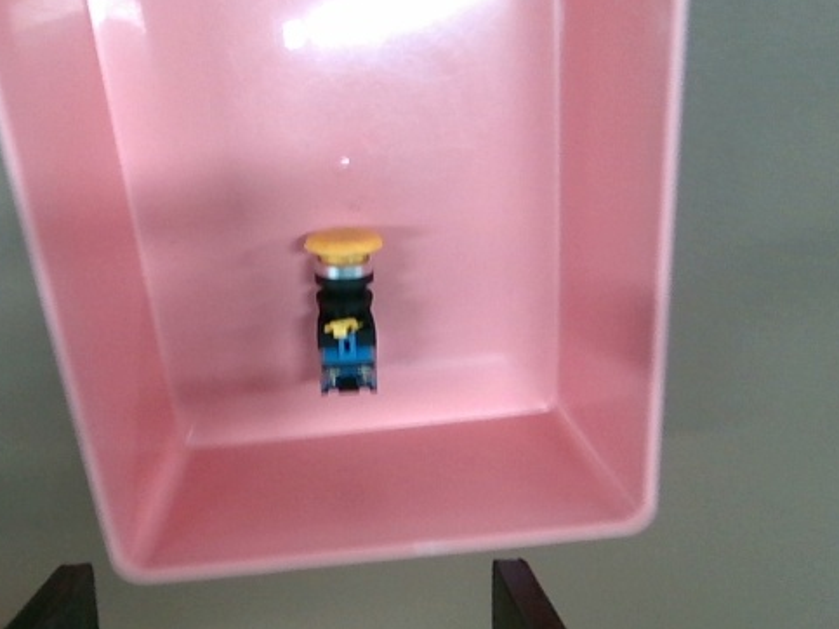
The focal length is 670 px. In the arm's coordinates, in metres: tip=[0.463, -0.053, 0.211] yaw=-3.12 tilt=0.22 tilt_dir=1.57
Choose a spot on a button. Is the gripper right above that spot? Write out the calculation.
Button: at (339, 313)
Where the gripper would land: (314, 325)
Gap right in the image ~ 0.012 m
Gap up in the image ~ 0.006 m
Image right, in the arm's axes = (cos(yaw), sin(yaw)) = (cos(-3.12), sin(-3.12)) = (-1.000, -0.022)
Image up, in the arm's axes = (-sin(yaw), cos(yaw)) = (0.022, -1.000)
Move = gap right * image right + gap up * image up = 0.012 * (-1.000, -0.022) + 0.006 * (0.022, -1.000) = (-0.012, -0.006) m
Target = tip + move = (0.463, -0.053) + (-0.012, -0.006) = (0.451, -0.059) m
Length of the move = sqrt((-0.012)**2 + (-0.006)**2) = 0.013 m
Lined up (within 0.02 m)? 0.013 < 0.02, so yes
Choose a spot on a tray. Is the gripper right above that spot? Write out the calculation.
Tray: at (101, 306)
Where the gripper would land: (314, 325)
Gap right in the image ~ -0.096 m
Gap up in the image ~ 0.019 m
Image right, in the arm's axes = (cos(yaw), sin(yaw)) = (cos(-3.12), sin(-3.12)) = (-1.000, -0.022)
Image up, in the arm's axes = (-sin(yaw), cos(yaw)) = (0.022, -1.000)
Move = gap right * image right + gap up * image up = -0.096 * (-1.000, -0.022) + 0.019 * (0.022, -1.000) = (0.096, -0.017) m
Target = tip + move = (0.463, -0.053) + (0.096, -0.017) = (0.559, -0.070) m
Length of the move = sqrt(0.096**2 + (-0.017)**2) = 0.097 m
Lined up (within 0.02 m)? 0.097 >= 0.02, so no
